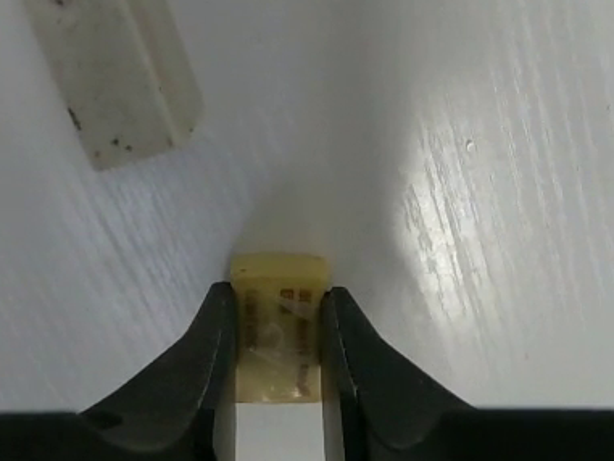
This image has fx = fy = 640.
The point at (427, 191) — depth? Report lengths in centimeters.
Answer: About 14.4 cm.
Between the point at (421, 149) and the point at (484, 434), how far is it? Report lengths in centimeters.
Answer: Roughly 10.5 cm in a straight line.
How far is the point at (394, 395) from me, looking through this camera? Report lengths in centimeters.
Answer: It's roughly 8.3 cm from the lens.
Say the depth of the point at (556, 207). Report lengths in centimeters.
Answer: It's 14.5 cm away.
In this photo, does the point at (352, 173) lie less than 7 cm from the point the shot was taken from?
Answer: nope
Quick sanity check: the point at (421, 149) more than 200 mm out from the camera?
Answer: nope
